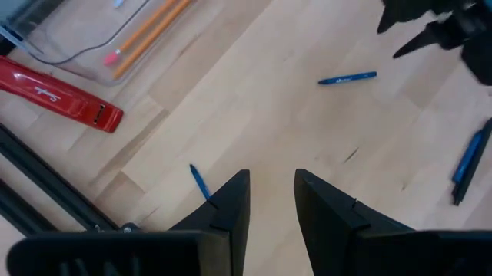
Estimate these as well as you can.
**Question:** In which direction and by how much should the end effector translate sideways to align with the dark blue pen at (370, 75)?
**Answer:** 17.1 centimetres right.

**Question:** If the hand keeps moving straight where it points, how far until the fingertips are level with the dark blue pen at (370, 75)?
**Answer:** Approx. 28.6 centimetres.

